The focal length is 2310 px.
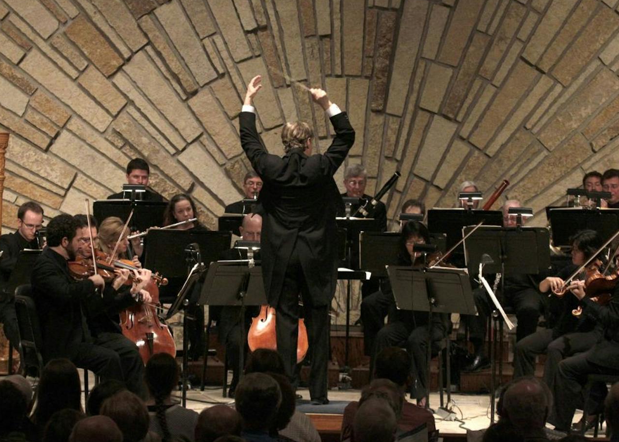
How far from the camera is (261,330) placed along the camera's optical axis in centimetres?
1241

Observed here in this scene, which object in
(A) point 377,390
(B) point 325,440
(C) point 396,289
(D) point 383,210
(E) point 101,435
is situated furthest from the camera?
(D) point 383,210

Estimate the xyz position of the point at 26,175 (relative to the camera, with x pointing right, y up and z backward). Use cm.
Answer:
(-205, 33, -1668)

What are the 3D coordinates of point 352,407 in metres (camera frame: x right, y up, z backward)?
(0.15, -0.65, -8.09)

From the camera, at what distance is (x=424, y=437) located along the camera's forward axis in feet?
26.2

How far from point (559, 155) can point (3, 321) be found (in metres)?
5.04

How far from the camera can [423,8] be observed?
17.3 metres

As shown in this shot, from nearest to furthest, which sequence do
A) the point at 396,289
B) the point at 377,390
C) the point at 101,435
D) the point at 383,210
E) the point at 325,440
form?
1. the point at 101,435
2. the point at 377,390
3. the point at 325,440
4. the point at 396,289
5. the point at 383,210

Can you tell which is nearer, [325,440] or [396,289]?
[325,440]

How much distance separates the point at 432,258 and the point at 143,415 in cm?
599

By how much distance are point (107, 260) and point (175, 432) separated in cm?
334

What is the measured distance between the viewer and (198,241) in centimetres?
1267

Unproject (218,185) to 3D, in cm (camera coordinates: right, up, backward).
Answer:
(-68, 26, -1731)

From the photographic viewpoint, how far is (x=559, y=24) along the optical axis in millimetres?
16953

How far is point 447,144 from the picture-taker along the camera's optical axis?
57.2 feet

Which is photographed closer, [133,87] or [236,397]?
[236,397]

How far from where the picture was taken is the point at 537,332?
41.7ft

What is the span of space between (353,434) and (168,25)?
34.5ft

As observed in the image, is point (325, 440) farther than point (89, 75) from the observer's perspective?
No

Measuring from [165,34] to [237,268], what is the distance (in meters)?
5.79

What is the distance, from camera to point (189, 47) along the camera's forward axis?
1718 cm

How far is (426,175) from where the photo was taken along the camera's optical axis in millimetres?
17517

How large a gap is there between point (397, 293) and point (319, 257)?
48.4 inches
